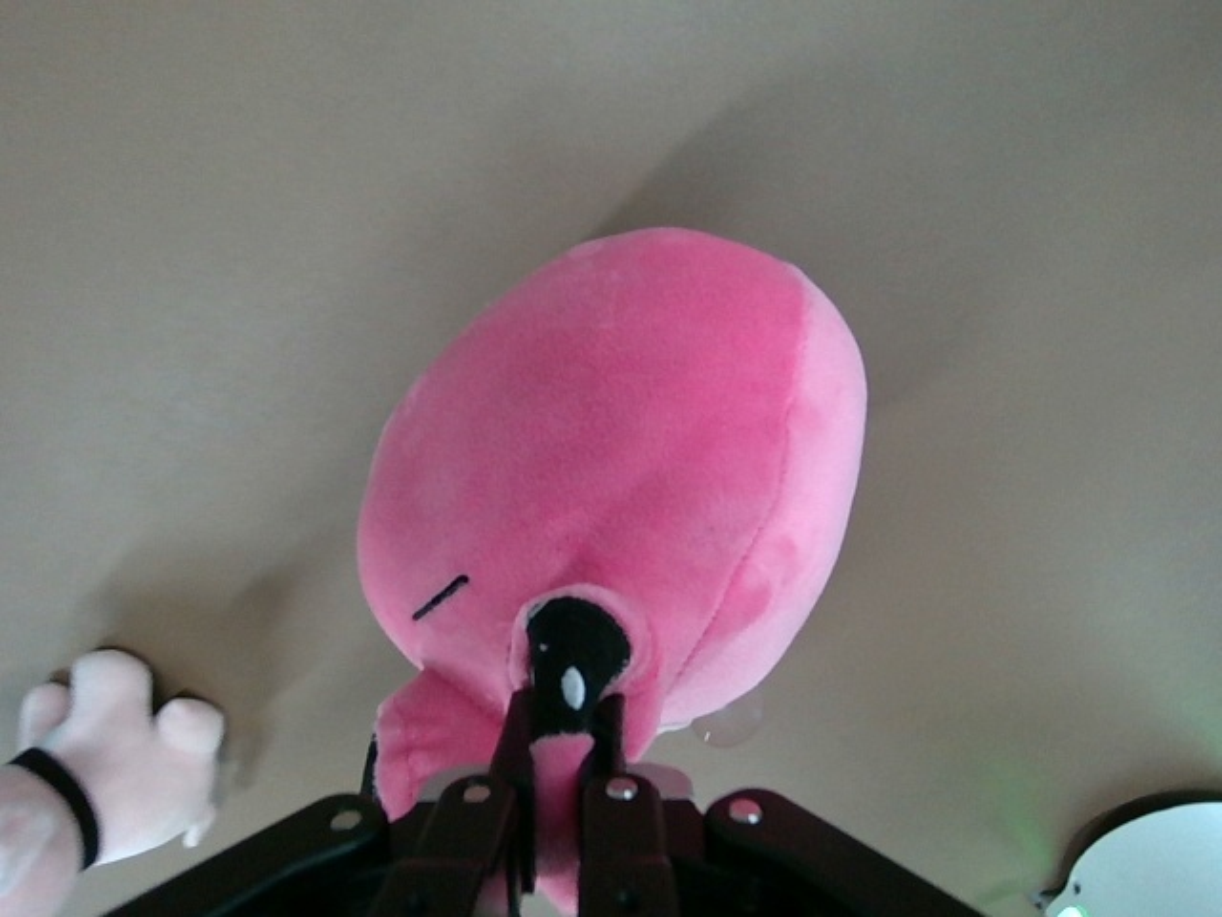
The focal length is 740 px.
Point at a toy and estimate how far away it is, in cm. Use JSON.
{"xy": [107, 778], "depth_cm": 40.9}
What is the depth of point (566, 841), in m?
0.126
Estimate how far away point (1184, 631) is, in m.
0.423
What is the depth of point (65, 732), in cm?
40.9
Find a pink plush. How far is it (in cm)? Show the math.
Position in the image: (625, 457)
Edges: (377, 786), (802, 275)
Size in pixels = √((802 - 377)² + (786 - 275)²) = 665 px
Real size ≈ 16.8 cm
Depth = focal length · real size / size in pixels = 740 · 16.8 / 665 = 18.7 cm
